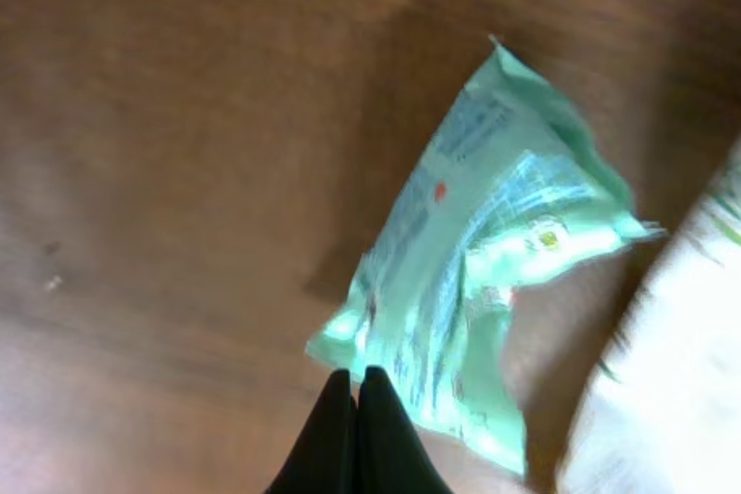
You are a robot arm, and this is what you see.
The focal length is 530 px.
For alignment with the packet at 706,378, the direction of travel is right.
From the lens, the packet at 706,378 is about 6 inches away.
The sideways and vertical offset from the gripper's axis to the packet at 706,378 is 4 inches right and 2 inches down.
